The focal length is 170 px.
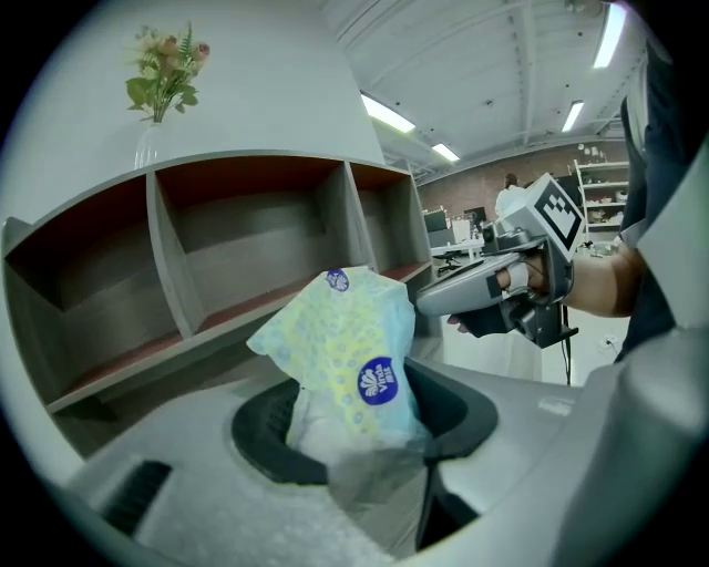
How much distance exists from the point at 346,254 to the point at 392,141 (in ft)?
10.956

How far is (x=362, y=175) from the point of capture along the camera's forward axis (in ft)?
1.229

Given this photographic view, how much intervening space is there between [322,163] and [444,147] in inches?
150.17

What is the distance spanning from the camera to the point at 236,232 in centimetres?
27.3

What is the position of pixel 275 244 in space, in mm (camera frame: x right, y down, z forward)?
(-172, -80, 325)

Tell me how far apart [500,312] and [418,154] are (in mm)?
4204

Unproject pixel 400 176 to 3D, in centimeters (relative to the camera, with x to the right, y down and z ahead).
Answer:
(12.5, -30.9, 43.3)

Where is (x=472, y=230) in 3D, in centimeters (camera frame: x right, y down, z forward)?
(163.7, -73.3, 205.9)

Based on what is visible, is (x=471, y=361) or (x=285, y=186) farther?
(x=471, y=361)

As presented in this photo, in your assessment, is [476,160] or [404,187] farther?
[476,160]

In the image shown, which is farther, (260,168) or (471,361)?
(471,361)

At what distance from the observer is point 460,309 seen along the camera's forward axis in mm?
130

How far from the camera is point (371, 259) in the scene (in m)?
0.324

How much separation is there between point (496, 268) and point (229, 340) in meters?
0.395

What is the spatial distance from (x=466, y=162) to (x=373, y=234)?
15.523ft

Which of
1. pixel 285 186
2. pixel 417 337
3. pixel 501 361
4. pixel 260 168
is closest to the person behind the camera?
pixel 260 168

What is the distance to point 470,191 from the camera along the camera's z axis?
11.239 ft

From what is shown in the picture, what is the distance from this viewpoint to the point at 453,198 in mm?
3742

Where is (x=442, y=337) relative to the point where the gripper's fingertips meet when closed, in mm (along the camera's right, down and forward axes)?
(296, 145, 437)

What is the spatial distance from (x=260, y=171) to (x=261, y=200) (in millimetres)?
88

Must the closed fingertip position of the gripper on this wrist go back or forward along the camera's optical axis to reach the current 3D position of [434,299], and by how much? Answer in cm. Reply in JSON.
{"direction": "forward", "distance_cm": 2.9}

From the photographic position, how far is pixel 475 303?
0.123 m

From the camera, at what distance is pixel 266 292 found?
30.7 cm

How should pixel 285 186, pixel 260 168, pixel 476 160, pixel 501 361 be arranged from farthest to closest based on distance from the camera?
1. pixel 476 160
2. pixel 501 361
3. pixel 285 186
4. pixel 260 168

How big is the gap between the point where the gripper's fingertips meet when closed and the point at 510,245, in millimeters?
167

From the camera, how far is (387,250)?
21.54 inches

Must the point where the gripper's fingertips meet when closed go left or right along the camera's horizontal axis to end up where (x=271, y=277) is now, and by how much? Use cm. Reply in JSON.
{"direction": "left", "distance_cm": 18.3}
